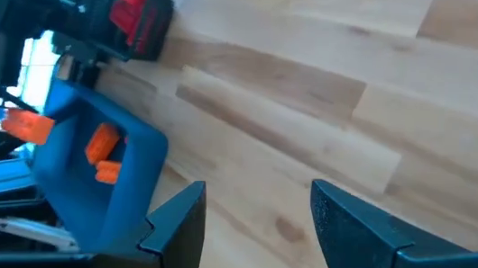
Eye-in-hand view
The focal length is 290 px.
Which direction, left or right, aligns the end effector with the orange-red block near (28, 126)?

left

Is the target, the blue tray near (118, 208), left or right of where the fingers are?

left

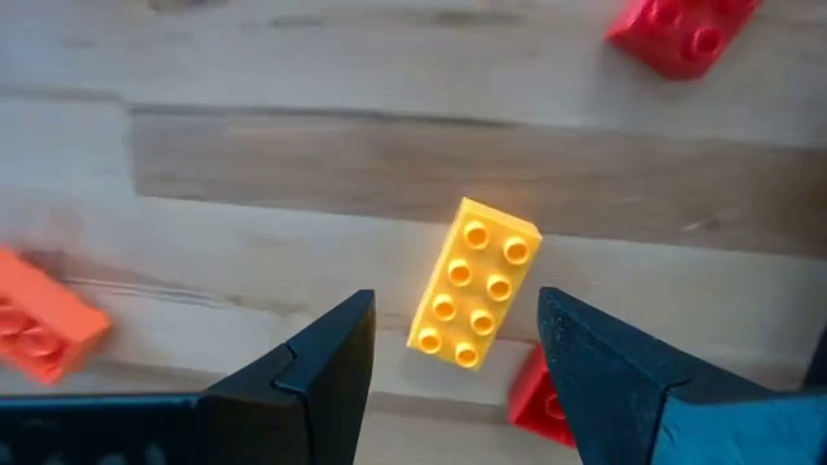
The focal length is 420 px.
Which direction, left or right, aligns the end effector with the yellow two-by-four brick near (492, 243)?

right

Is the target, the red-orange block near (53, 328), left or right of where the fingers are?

left

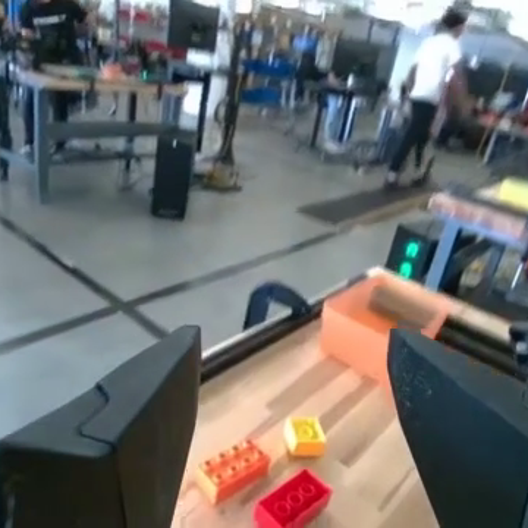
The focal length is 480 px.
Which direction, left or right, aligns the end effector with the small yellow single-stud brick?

right

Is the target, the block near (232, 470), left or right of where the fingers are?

left

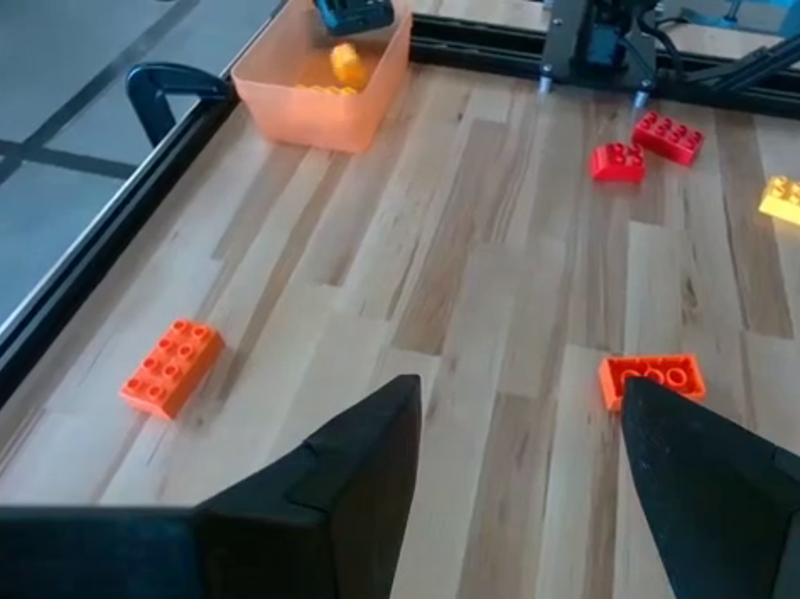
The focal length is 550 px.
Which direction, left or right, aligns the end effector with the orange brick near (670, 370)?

right

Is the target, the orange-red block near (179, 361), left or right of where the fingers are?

left

